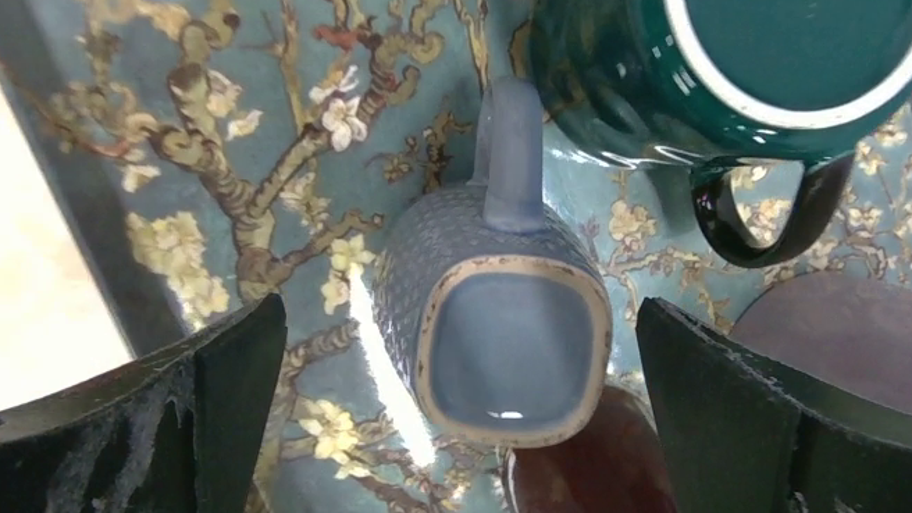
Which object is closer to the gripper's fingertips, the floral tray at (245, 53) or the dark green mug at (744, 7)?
the dark green mug
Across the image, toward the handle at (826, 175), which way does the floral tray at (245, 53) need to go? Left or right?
right
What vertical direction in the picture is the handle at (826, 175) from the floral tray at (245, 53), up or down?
down
